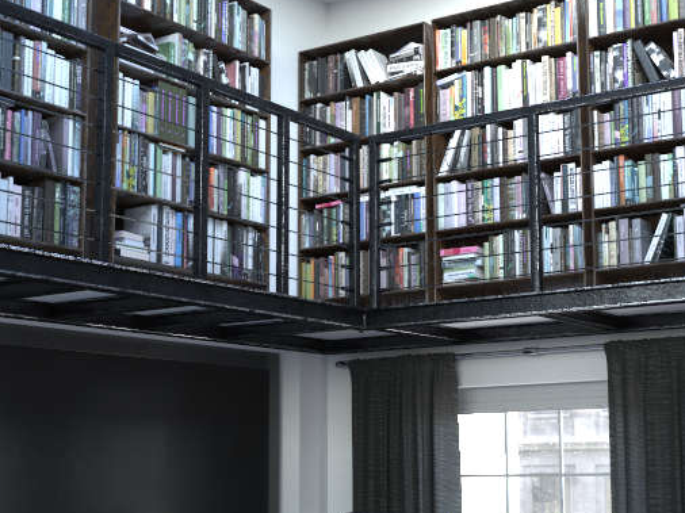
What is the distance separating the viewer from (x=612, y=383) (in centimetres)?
571

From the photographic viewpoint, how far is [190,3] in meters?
5.88

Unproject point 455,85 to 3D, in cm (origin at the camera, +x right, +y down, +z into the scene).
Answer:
(60, -90, 630)

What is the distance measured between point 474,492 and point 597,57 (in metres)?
2.36

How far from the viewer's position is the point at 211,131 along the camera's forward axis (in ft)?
19.2

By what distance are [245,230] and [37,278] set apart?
202 centimetres

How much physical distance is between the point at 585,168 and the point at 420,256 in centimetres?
101

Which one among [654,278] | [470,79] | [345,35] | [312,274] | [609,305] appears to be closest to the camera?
[609,305]

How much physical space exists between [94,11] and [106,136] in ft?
4.32

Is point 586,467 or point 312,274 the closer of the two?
point 586,467

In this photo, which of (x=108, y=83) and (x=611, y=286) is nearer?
(x=108, y=83)

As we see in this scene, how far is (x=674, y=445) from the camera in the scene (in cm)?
544

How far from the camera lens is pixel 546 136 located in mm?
5931

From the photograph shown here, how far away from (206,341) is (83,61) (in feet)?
5.11

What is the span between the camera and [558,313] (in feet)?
16.5

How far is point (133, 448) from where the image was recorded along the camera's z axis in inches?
228

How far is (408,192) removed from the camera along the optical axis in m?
6.37

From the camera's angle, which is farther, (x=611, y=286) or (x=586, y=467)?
(x=586, y=467)

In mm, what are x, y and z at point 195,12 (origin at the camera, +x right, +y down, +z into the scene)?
(-700, -1172, 5906)

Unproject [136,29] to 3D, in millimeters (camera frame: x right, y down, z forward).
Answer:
(-965, -1071, 5808)

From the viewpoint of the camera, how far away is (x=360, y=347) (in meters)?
6.69

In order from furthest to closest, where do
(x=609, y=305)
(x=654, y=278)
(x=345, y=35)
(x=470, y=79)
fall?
(x=345, y=35)
(x=470, y=79)
(x=654, y=278)
(x=609, y=305)

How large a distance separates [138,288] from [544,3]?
2.81m
